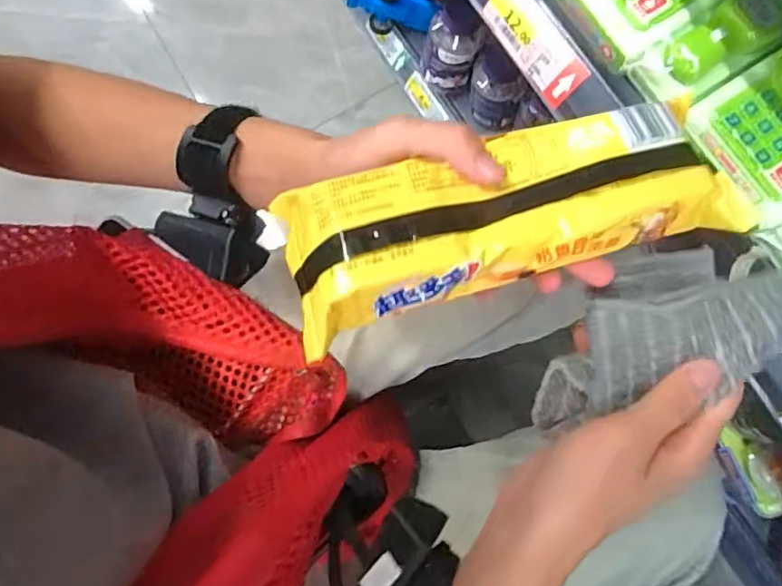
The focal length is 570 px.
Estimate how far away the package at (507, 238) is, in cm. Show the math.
Edge pixels: (301, 321), (737, 192)
Real size ≈ 22.1 cm
Apparent size = √((737 - 301)² + (321 - 192)²) = 455 px
Distance from the camera = focal length · real size / apparent size = 570 · 22.1 / 455 = 27.7 cm
